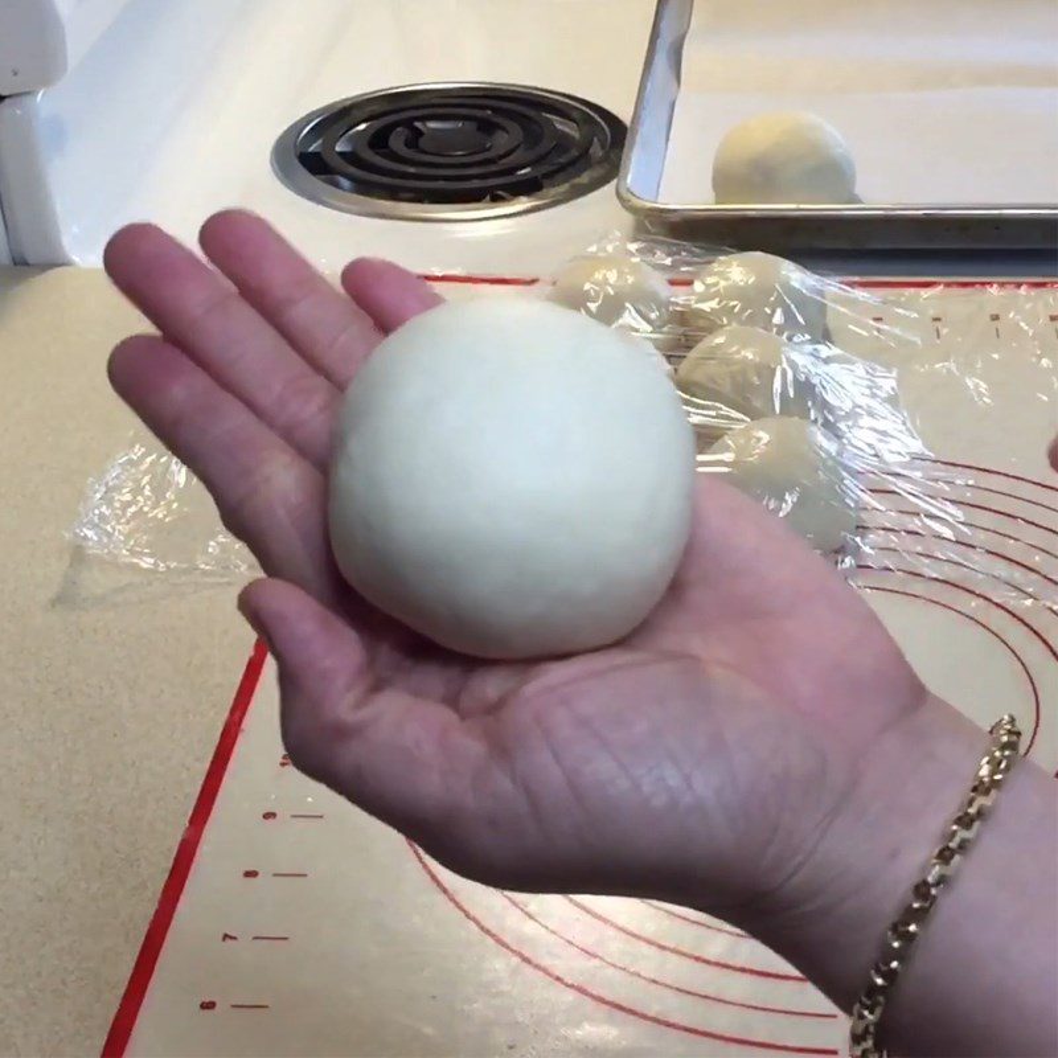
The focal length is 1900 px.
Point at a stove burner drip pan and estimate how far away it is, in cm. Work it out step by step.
Pixel: (450, 152)
Endpoints: (273, 160), (622, 144)
Apparent size = √((622 - 273)² + (160 - 144)²) = 349 px
Actual size ≈ 21.3 cm
Distance from the camera = focal length × actual size / apparent size = 1900 × 21.3 / 349 = 116.0 cm
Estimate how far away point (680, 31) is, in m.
1.305
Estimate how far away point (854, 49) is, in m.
1.306
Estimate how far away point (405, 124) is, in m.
1.184
